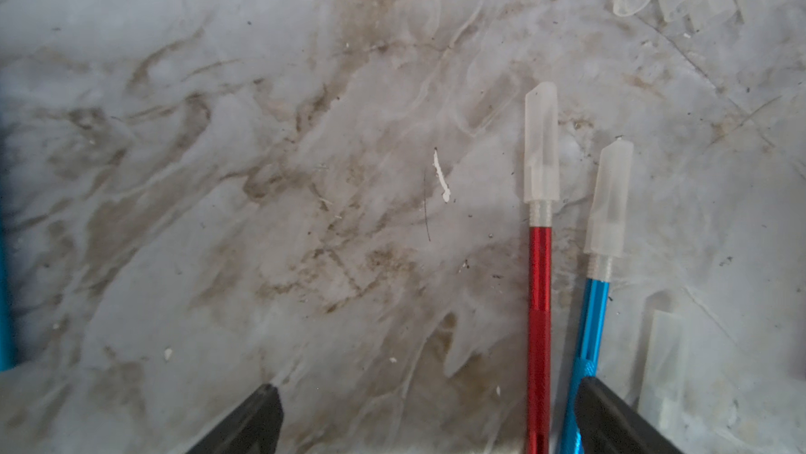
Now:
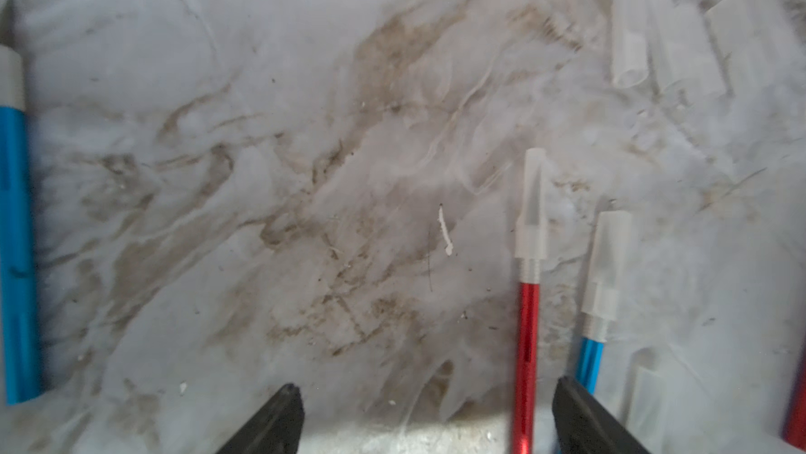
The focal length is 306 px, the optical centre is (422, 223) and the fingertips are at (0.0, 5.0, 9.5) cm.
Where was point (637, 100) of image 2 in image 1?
[640, 30]
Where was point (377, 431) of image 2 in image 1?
[378, 391]
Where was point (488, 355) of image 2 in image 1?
[493, 305]
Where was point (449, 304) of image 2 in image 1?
[449, 253]
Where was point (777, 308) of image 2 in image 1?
[799, 244]
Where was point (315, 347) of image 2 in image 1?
[308, 305]
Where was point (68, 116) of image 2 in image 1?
[29, 69]
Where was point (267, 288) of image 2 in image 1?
[254, 244]
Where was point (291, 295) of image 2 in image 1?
[280, 250]
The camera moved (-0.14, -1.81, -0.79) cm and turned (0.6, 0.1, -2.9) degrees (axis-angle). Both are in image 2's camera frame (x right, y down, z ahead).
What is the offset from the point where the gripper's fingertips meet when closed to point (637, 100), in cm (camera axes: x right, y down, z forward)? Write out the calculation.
Match in image 1: (640, 30)
Lens distortion: small
Corrected for the turn = (640, 30) rotated by (-0.6, -0.1, 2.9) degrees = (647, 46)
Parallax in y = 46 - 100 = -54 px
Pixels from centre = 46 - 223 = -177 px
Depth = (focal length * move down - pixels from centre * move ahead) / parallax = (306 * (-1.81) - (-177) * (-0.79)) / (-54) = (-553.86 - 139.83) / (-54) = -693.69 / (-54) = 12.8 cm
Right of the camera ≈ 9.0 cm
Down from the camera ≈ -4.9 cm
Offset = (right, down, depth) - fingertips = (9.0, -4.9, 12.8) - (0.0, 5.0, 9.5) = (9.0, -9.9, 3.3) cm
Would closing now pinch that exact spot? no
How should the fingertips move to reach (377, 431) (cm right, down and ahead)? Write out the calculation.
Match in image 1: (378, 391)
Lens distortion: small
Corrected for the turn = (378, 391) rotated by (-0.6, -0.1, 2.9) degrees = (369, 393)
Parallax in y = 393 - 431 = -38 px
Pixels from centre = 393 - 223 = 170 px
Depth = (focal length * move down - pixels from centre * move ahead) / parallax = (306 * (-1.81) - 170 * (-0.79)) / (-38) = (-553.86 - (-134.3)) / (-38) = -419.56 / (-38) = 11.0 cm
Right of the camera ≈ -1.7 cm
Down from the camera ≈ 6.9 cm
Offset = (right, down, depth) - fingertips = (-1.7, 6.9, 11.0) - (0.0, 5.0, 9.5) = (-1.7, 1.9, 1.5) cm
Would closing now pinch that exact spot? no
